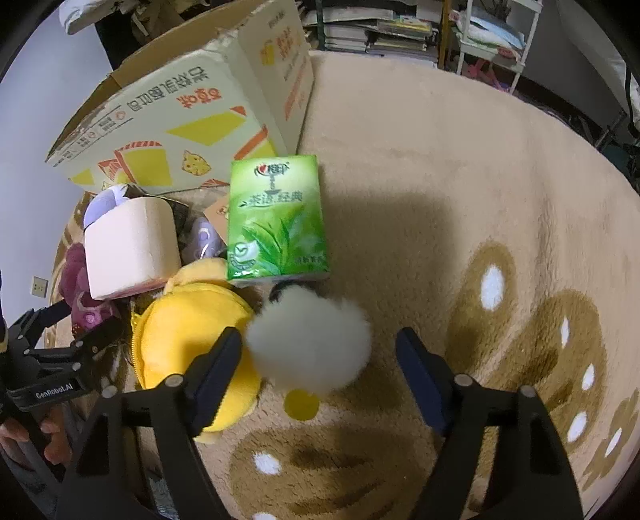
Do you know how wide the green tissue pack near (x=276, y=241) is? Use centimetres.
5.1 cm
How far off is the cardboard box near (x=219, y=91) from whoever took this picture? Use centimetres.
9.0 cm
